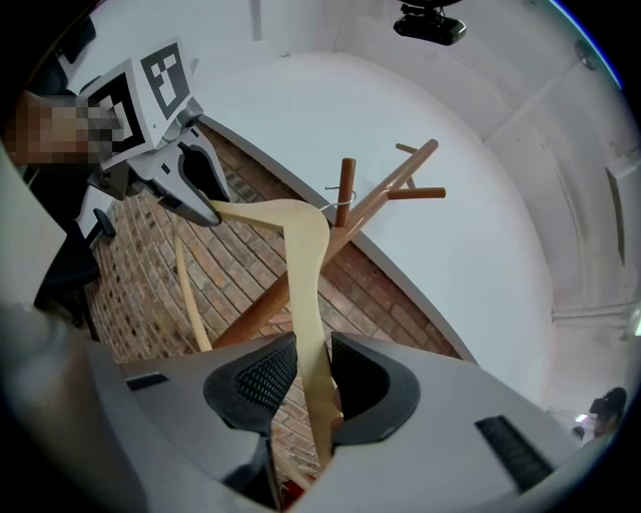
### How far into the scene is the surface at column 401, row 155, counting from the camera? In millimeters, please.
492 mm from the camera.

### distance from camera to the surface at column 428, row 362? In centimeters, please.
Approximately 5.6 cm.

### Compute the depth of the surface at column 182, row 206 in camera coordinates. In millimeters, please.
Looks like 124 mm.

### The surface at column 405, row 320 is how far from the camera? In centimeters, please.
The surface at column 405, row 320 sits about 50.6 cm away.

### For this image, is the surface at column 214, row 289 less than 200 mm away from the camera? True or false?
false

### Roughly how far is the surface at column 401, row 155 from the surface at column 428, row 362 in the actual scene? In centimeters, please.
My estimate is 67.8 cm.

